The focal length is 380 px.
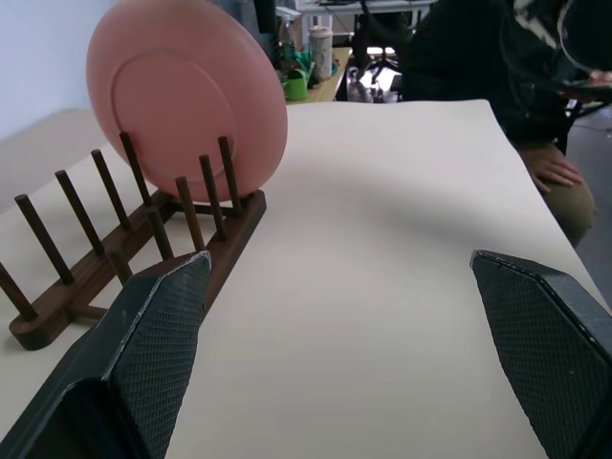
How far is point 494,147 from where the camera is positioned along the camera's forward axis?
0.482 metres

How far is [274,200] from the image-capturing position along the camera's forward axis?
1.350ft

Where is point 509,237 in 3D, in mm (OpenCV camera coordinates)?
(177, 6, 329)

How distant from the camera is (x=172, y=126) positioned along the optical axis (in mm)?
328

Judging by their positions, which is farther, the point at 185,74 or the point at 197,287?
the point at 185,74

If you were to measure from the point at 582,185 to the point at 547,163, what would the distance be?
0.309 ft

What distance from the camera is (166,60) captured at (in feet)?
0.956

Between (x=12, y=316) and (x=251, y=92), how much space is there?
25.9 cm

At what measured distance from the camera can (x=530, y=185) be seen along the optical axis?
400 millimetres

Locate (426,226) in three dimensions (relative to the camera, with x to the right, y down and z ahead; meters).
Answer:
(0.111, -0.004, 0.351)

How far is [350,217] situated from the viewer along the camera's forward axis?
37.2 cm

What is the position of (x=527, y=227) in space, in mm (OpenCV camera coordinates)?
(201, -3, 340)

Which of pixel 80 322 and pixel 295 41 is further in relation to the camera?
pixel 295 41

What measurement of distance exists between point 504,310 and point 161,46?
299 millimetres

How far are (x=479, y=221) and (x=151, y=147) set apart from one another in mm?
313

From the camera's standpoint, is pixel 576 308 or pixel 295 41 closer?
pixel 576 308

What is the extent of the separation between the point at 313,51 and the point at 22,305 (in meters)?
1.117

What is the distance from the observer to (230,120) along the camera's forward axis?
308 millimetres

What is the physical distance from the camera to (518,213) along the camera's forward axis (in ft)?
1.176

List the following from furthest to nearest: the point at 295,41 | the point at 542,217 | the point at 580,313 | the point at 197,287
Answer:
the point at 295,41, the point at 542,217, the point at 197,287, the point at 580,313

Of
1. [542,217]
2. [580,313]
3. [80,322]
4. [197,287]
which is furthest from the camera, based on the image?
[542,217]

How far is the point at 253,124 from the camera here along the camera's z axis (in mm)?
309

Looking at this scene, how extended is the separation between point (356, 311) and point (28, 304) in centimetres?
23.4
